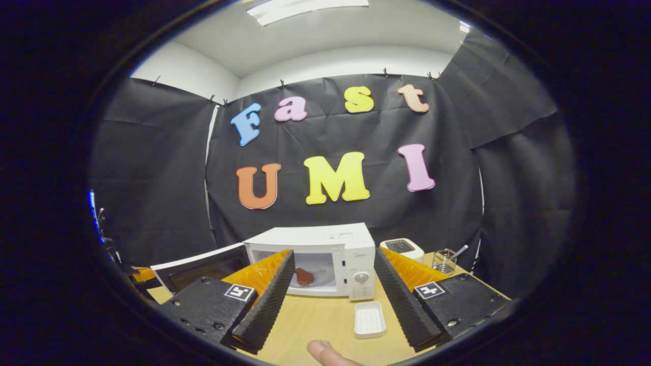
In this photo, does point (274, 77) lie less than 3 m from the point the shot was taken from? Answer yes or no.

Yes.

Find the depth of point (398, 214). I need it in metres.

0.813

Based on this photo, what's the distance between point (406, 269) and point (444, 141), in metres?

1.051

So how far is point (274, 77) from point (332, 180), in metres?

1.804

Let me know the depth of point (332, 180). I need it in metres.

0.908

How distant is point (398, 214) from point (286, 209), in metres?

0.629

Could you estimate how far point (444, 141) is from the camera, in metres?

0.801

